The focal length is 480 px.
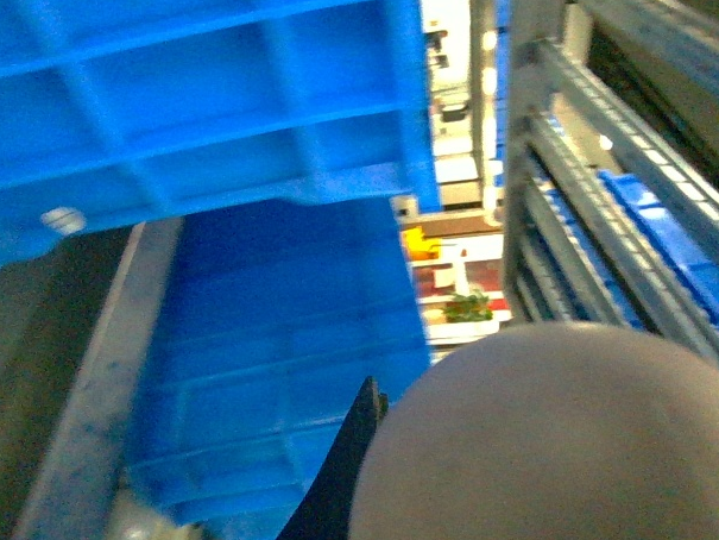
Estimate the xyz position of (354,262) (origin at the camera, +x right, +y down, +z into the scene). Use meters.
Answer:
(-0.003, -0.005, 0.302)

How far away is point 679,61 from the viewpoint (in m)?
0.48

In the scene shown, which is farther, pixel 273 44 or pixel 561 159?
pixel 561 159

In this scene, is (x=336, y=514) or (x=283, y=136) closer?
(x=336, y=514)

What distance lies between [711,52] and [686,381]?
56.1 cm

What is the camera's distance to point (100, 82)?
121mm

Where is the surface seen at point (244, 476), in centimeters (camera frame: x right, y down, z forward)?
(-6.1, 11.0, 25.3)

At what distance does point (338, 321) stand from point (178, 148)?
159mm

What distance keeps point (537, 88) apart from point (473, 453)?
101.2cm

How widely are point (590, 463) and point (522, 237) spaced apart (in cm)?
118.7

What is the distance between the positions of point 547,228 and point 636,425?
3.439 ft

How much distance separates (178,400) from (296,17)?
0.20 m

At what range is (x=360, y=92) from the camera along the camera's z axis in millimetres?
127

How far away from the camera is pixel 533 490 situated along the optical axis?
0.06 m

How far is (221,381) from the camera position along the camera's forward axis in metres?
0.25

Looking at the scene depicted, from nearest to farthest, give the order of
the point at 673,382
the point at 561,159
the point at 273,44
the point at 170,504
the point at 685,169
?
the point at 673,382 → the point at 273,44 → the point at 170,504 → the point at 685,169 → the point at 561,159

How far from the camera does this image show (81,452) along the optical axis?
20.3cm

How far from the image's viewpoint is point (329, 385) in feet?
0.80

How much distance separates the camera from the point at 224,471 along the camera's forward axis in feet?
0.82

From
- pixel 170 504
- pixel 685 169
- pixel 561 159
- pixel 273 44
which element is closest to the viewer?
pixel 273 44

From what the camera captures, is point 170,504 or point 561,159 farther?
point 561,159

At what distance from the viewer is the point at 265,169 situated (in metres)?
0.14

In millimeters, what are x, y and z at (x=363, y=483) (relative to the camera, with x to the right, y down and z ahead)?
(1, 33, 72)
